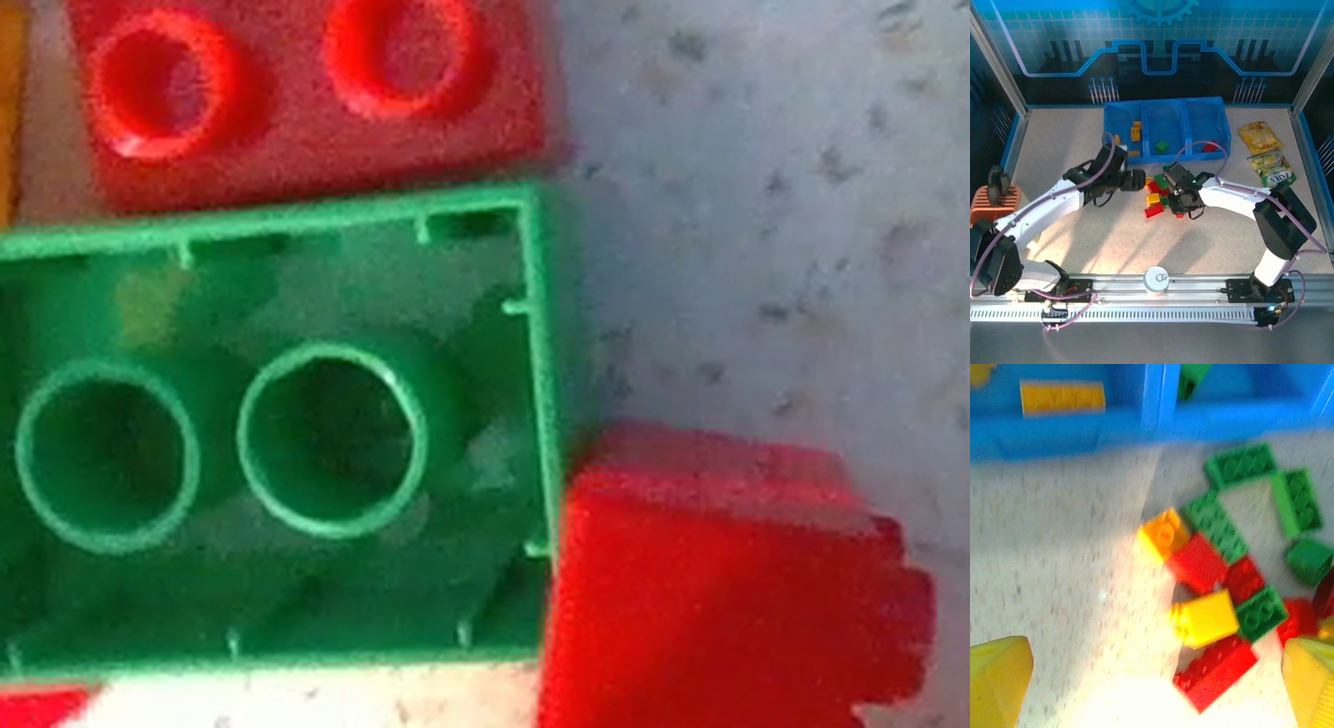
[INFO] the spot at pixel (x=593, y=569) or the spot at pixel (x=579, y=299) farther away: The spot at pixel (x=579, y=299)
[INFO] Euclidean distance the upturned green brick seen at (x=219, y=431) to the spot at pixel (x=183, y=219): 1.5 cm
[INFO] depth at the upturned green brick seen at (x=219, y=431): 10.2 cm
